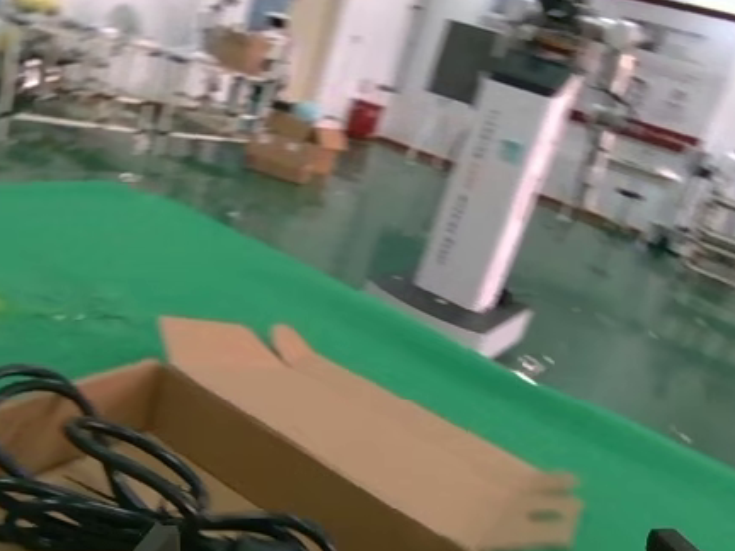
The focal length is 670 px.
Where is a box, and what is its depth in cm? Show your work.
Pixel: (244, 51)
Opposite edges: (208, 47), (268, 56)
Apparent size = sqrt((268 - 208)^2 + (56 - 47)^2) = 61 px
Actual size: about 48.3 cm
Depth = focal length * actual size / apparent size = 670 * 48.3 / 61 = 530.5 cm
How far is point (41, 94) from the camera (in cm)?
446.3
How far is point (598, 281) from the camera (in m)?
4.822
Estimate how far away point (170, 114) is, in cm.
521.8
